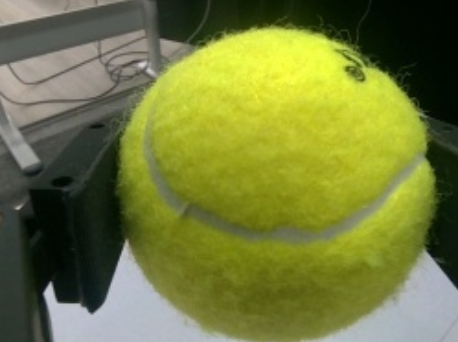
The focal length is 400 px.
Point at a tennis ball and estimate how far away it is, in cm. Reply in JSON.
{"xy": [274, 188], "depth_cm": 7.4}
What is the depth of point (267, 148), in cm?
7.4
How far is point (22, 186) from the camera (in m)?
1.437
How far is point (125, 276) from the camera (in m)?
0.363
